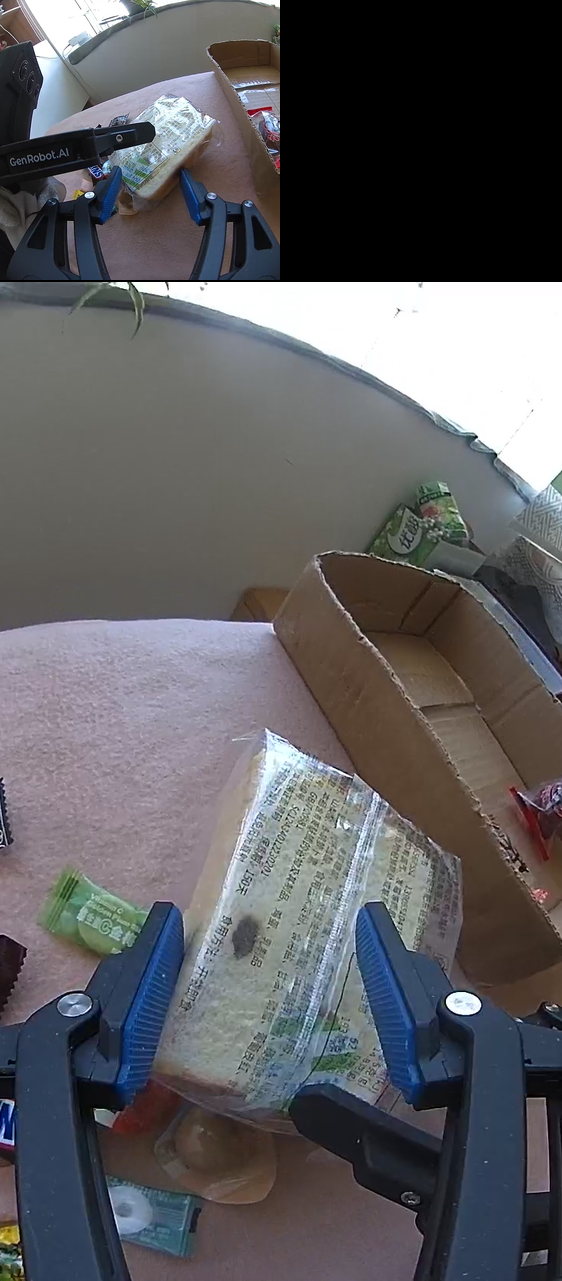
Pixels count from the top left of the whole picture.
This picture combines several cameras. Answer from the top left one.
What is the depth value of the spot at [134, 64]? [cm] Depth: 58.9 cm.
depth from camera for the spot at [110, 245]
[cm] 12.6 cm or so.
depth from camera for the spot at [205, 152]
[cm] I'd estimate 14.6 cm.
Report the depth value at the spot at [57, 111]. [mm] 590 mm or so.
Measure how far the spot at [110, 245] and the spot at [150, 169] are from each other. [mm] Close to 118 mm.
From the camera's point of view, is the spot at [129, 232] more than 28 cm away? no
